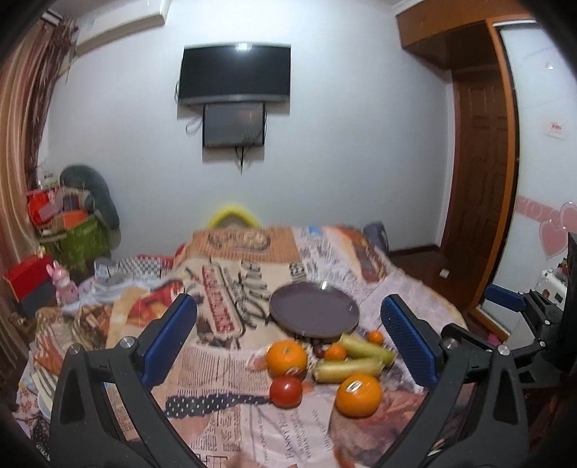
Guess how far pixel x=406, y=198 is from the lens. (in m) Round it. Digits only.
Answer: 1.8
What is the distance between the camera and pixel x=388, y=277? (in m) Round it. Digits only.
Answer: 0.6
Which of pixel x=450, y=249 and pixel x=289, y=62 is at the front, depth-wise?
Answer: pixel x=289, y=62
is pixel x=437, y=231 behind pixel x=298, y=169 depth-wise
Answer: yes
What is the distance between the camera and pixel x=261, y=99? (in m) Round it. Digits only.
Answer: 1.2
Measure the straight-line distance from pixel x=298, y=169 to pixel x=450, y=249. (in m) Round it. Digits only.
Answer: 1.8
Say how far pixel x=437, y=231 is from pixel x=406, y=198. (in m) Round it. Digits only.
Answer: 0.7
